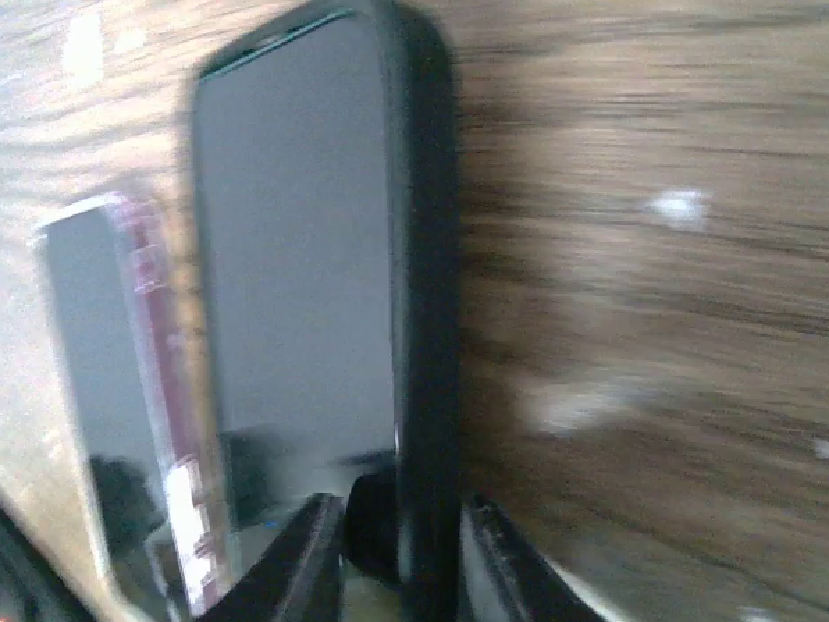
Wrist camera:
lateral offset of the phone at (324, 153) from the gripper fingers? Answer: From here, 0.5 inches left.
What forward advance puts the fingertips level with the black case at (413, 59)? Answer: I'd say 0.4 inches.
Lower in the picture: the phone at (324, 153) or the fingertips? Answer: The fingertips are lower in the picture.
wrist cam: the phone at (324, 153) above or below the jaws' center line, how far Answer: 2.4 inches up.
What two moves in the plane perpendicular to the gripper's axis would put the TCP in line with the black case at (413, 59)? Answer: The gripper should go 0.1 inches right and 2.9 inches up.
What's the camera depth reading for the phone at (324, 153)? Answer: The phone at (324, 153) sits about 3.5 inches away.
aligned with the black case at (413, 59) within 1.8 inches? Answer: no
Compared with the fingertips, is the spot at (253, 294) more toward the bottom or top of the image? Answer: The spot at (253, 294) is closer to the top edge than the fingertips.
